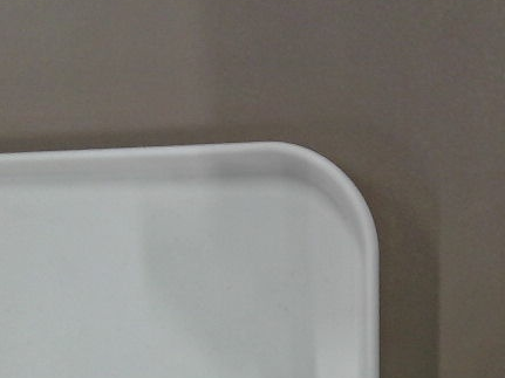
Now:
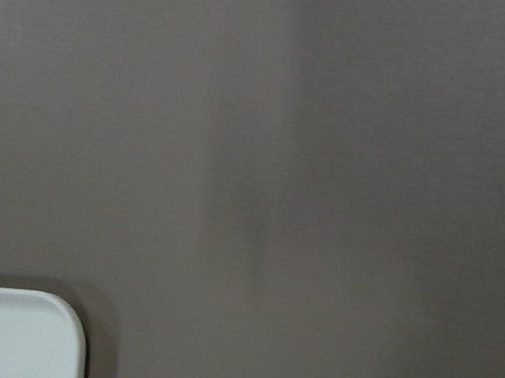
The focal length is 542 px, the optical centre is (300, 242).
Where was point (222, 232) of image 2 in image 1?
out of view
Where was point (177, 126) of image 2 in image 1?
out of view
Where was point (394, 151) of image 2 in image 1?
out of view
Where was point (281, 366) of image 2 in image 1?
out of view
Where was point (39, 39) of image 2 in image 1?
out of view
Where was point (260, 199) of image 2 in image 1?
out of view
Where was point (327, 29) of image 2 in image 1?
out of view
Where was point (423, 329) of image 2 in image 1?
out of view
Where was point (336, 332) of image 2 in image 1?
out of view
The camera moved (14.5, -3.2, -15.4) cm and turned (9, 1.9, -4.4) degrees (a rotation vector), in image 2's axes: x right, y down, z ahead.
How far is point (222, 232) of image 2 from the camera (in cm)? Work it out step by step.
Same point in image 1: out of view, so can't triangulate
Depth by eye ~ 30.7 cm
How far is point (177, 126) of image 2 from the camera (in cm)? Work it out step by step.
Same point in image 1: out of view, so can't triangulate
Depth by eye ~ 32.0 cm
